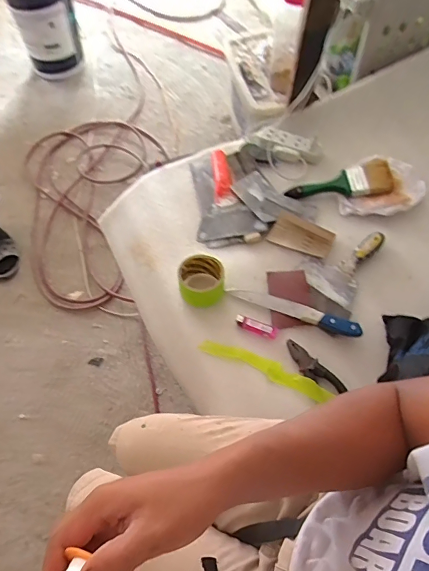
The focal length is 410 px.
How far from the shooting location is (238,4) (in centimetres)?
257.6

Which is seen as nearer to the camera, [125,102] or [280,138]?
[280,138]

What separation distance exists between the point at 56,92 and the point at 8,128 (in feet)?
0.996

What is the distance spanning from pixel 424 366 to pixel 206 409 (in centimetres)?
36.4

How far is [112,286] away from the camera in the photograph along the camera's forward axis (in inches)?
55.84

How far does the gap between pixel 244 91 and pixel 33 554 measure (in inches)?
65.31

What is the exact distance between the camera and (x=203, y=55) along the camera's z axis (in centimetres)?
227.1

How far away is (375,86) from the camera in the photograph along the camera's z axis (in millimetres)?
1090

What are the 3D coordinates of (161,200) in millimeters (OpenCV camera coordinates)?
(-120, -168, 987)

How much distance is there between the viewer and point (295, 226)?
0.905 metres

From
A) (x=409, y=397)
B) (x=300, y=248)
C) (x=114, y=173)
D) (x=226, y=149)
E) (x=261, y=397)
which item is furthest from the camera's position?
(x=114, y=173)

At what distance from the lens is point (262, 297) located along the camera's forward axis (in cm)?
81.1

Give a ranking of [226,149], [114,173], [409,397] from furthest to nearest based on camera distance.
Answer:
1. [114,173]
2. [226,149]
3. [409,397]

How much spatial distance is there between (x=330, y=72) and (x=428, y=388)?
114.7cm

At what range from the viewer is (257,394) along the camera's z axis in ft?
2.296

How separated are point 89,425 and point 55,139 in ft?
4.337

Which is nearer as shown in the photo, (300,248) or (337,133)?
(300,248)

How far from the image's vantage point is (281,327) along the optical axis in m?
0.781

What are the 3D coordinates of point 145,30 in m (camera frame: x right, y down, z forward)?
(-0.359, -1.210, 2.474)

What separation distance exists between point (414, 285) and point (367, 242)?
125mm

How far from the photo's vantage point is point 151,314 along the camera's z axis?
2.761ft

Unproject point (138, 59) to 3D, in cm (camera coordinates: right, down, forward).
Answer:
(-37.6, -101.8, 231.7)

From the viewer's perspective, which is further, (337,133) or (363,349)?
(337,133)
